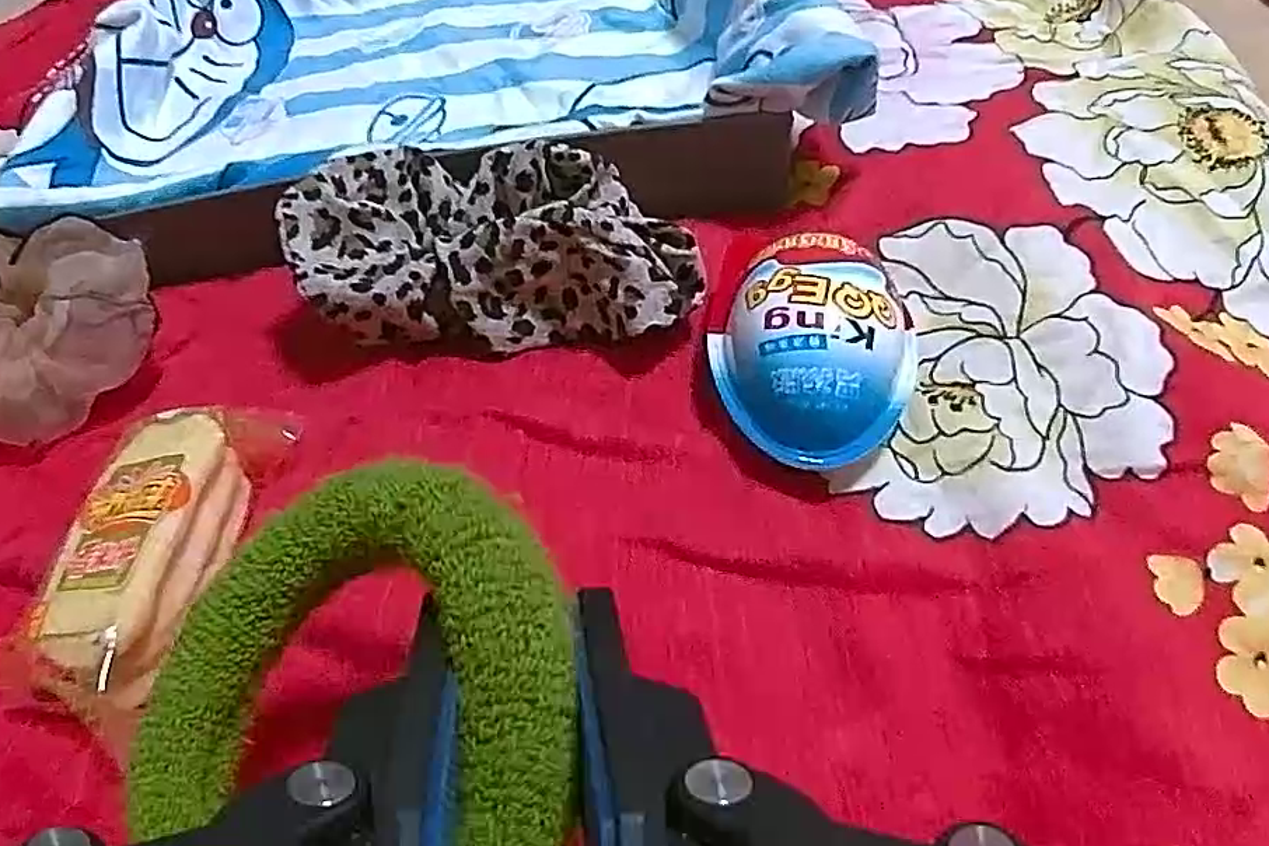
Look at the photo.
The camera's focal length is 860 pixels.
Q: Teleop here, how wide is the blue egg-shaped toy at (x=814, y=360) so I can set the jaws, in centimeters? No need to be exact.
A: 5cm
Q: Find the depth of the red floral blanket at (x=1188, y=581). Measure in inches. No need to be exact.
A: 6in
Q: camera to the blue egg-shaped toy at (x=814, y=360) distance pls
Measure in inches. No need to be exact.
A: 7in
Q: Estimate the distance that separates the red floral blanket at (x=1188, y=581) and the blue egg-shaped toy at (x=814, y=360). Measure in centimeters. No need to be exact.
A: 11cm
